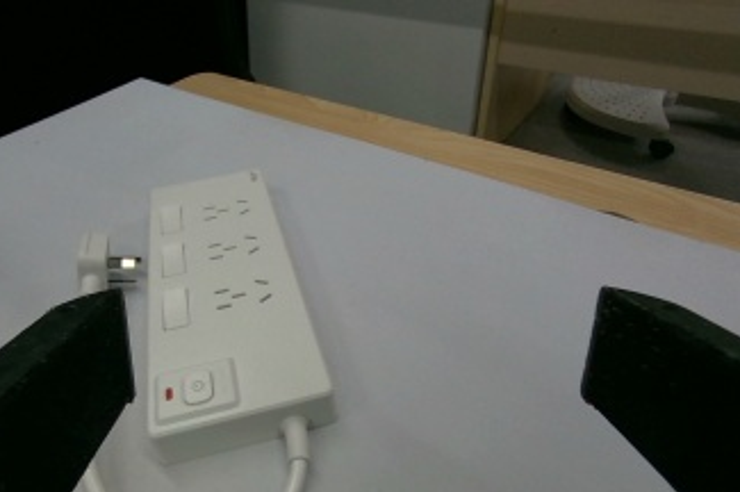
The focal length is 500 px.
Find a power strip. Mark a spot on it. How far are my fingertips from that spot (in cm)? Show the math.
Where the fingertips would meet: at (352, 301), depth ≈ 11.2 cm
Power strip: at (237, 370), depth ≈ 23.8 cm
Ahead = object depth − fingertip depth = 23.8 − 11.2 = 12.6 cm
Right of the fingertips ≈ -4.5 cm
Down from the fingertips ≈ 4.0 cm
Total distance = √(ahead² + right² + down²) = √(12.6² + (-4.5)² + 4.0²) = 14.0 cm
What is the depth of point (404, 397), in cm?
24.8
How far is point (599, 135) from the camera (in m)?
1.633
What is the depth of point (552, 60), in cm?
129.0
